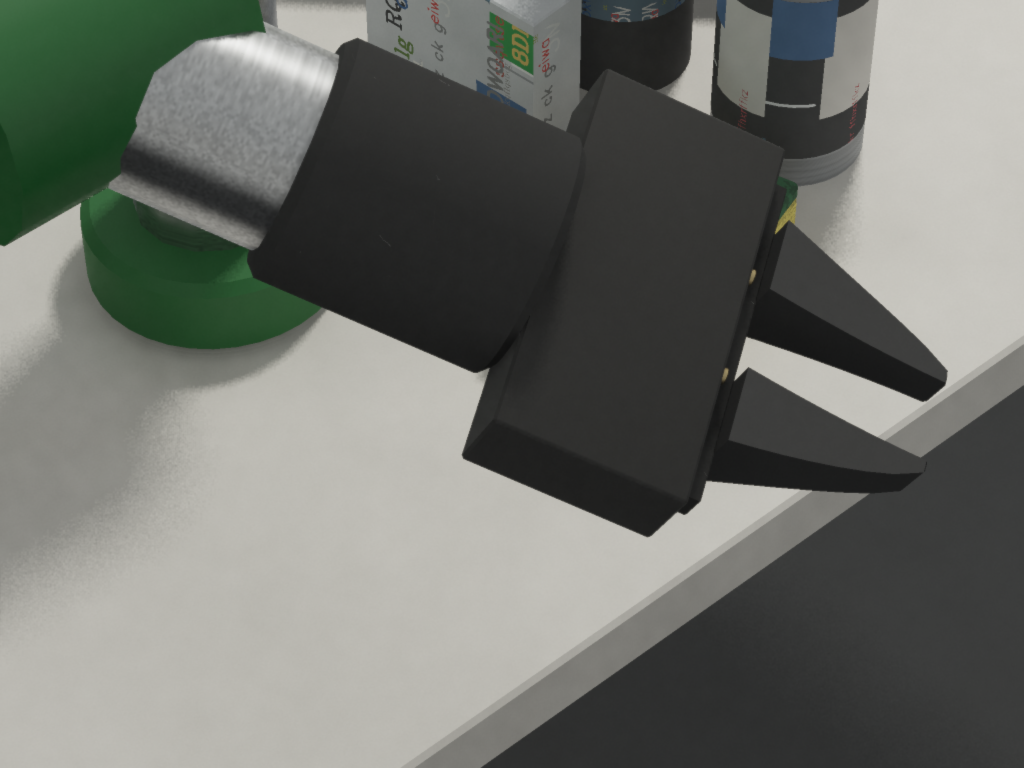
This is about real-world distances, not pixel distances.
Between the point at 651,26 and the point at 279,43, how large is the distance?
43.3 centimetres

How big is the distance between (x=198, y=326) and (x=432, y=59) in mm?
169

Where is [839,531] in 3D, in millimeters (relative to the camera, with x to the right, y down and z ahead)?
(211, 95, 1995)

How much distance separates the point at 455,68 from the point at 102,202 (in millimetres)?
161

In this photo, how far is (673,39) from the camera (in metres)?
1.274

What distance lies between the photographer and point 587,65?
1.277m

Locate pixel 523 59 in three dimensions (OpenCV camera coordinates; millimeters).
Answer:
(5, -128, 1221)

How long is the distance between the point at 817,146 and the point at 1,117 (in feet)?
1.638

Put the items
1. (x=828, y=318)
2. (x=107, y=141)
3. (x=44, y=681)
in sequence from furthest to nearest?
(x=44, y=681) > (x=828, y=318) > (x=107, y=141)

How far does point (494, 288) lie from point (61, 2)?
0.456 ft

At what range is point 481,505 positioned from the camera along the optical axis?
3.704ft

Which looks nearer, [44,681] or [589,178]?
[589,178]

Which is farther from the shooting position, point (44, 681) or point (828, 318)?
point (44, 681)

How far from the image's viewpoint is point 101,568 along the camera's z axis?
3.636ft

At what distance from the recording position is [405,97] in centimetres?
84.4

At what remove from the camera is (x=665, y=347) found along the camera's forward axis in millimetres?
867

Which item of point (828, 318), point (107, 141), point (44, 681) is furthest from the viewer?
point (44, 681)

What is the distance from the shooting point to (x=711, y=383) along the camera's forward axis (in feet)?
2.845

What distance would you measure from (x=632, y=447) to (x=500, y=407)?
3.9cm

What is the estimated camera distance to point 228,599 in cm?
109.8

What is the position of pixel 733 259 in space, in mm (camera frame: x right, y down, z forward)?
(63, -36, 886)

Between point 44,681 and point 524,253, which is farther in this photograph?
point 44,681

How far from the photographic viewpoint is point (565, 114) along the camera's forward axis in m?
1.256
